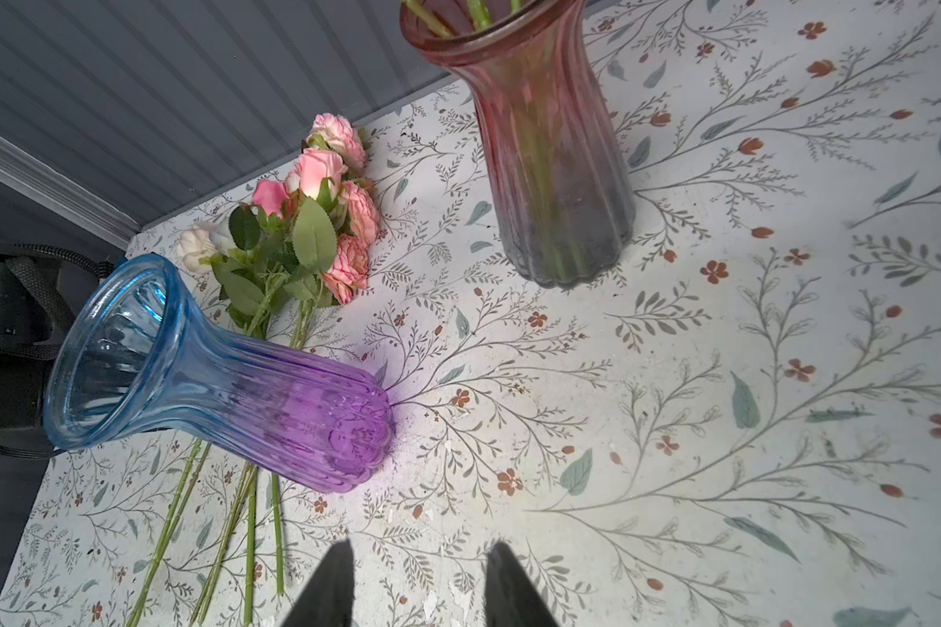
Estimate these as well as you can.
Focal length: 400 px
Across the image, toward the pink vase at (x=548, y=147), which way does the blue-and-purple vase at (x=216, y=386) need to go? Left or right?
right
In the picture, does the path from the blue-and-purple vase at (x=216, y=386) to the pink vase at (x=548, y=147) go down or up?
up
